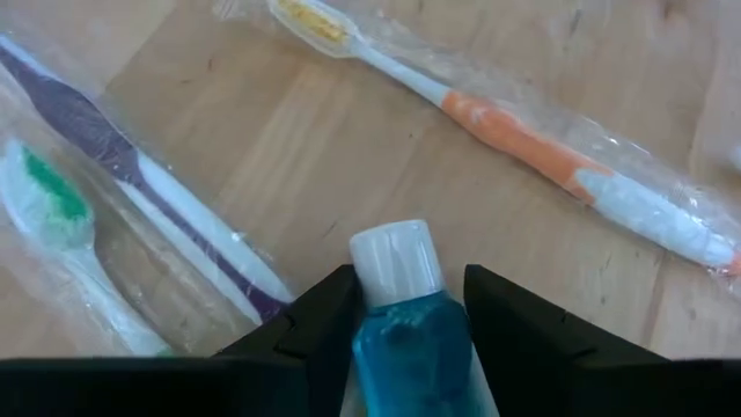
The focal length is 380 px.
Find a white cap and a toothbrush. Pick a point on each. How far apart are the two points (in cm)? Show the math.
White cap: pixel (391, 249), depth ≈ 9.5 cm
Toothbrush: pixel (193, 229), depth ≈ 9.7 cm
Gap across the image ≈ 5.2 cm
Depth gap = 9.7 - 9.5 = 0.2 cm
Total distance = √(gap across the image² + depth gap²) = √(5.2² + 0.2²) = 5.2 cm
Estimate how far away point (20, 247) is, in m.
0.095
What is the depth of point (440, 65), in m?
0.127
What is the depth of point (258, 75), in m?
0.118
